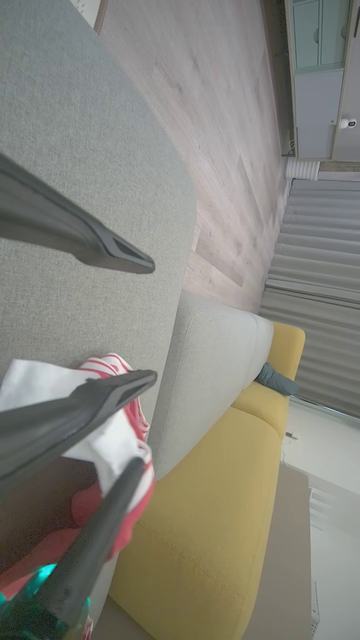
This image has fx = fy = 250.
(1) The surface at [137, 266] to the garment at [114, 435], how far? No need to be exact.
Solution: 11 cm
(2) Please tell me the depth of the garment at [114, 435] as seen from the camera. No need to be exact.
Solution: 15 cm
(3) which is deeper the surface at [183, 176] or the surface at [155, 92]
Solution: The surface at [155, 92]
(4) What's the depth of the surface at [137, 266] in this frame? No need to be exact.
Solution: 9 cm
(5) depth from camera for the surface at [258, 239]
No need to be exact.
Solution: 249 cm
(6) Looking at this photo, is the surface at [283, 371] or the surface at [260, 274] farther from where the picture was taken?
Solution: The surface at [260, 274]
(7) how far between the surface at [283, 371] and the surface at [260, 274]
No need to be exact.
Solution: 120 cm
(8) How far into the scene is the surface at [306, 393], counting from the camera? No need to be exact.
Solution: 331 cm
